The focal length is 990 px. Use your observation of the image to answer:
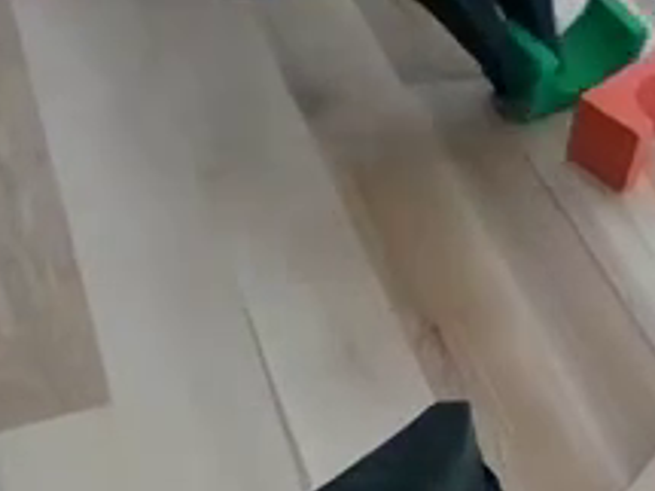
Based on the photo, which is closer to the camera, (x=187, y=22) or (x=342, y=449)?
(x=342, y=449)

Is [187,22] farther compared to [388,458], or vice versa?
[187,22]

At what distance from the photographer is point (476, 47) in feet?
1.24

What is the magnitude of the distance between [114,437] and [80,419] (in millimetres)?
11

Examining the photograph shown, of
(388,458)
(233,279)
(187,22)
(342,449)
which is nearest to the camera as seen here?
(388,458)

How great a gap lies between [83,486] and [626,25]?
26.4cm

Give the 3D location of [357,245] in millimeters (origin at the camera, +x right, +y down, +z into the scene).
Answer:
(12, 0, 351)

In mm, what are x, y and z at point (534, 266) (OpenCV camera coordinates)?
(73, 7, 345)

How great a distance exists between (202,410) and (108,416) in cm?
2.5

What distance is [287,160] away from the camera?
38.0cm

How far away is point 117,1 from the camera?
0.44 meters

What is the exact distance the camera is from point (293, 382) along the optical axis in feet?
1.02

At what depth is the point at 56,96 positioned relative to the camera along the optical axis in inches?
15.66

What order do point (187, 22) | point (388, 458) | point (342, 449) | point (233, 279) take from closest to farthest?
1. point (388, 458)
2. point (342, 449)
3. point (233, 279)
4. point (187, 22)

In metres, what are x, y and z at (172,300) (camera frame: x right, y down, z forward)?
(-0.046, 0.017, 0.334)

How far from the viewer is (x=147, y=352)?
0.32 m

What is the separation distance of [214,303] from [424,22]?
0.577 ft

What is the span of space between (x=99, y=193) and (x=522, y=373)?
0.509ft

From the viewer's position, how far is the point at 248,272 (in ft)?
1.12

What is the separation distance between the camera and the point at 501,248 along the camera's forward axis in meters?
0.35

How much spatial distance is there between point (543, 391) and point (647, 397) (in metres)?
0.03

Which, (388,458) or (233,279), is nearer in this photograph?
(388,458)

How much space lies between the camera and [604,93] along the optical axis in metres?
0.36
